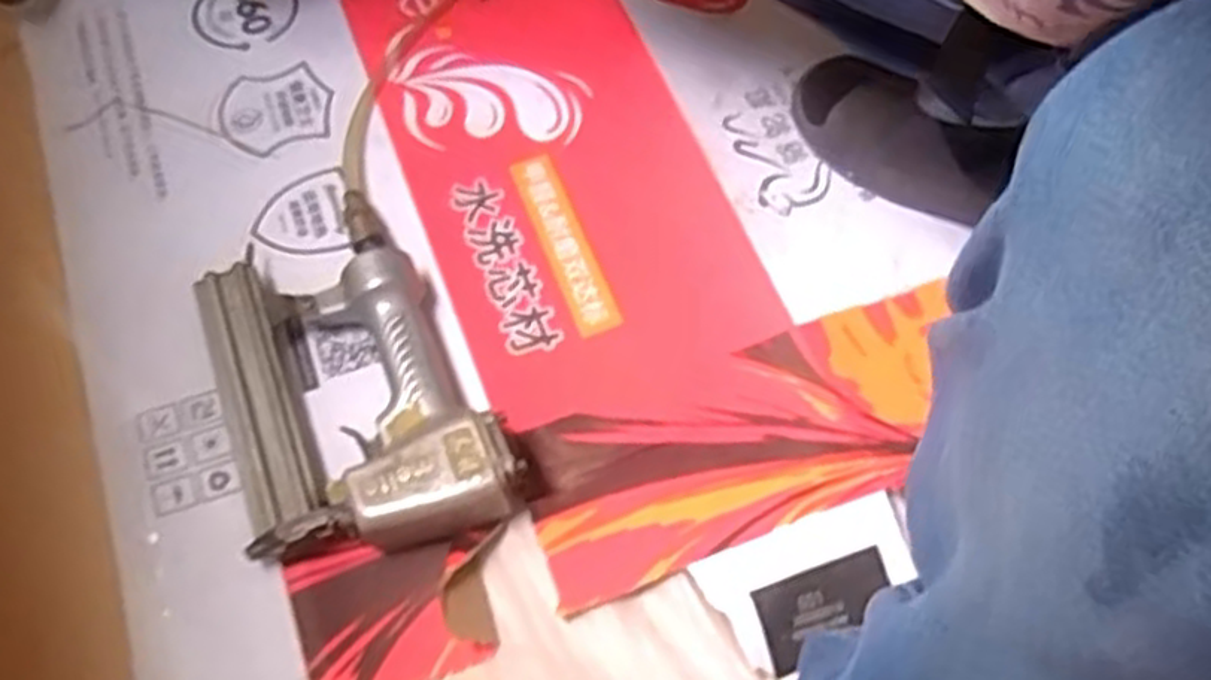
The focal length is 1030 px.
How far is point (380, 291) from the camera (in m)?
0.649
